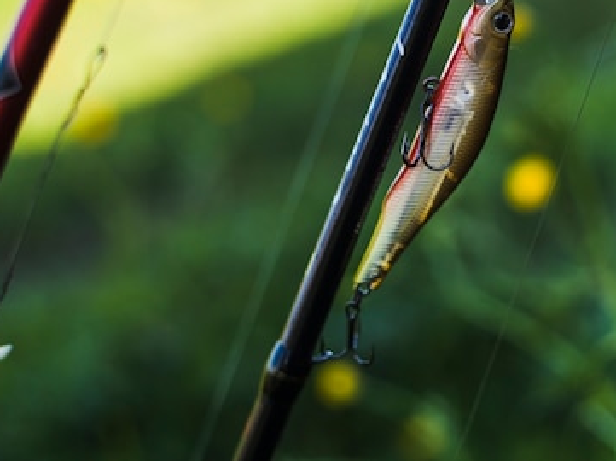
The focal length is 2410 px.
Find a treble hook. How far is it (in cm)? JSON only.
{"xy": [425, 132], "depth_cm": 55.5}
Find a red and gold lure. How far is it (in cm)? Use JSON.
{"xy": [439, 137], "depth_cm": 55.3}
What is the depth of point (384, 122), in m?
0.555
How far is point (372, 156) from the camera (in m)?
0.557
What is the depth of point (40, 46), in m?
0.584
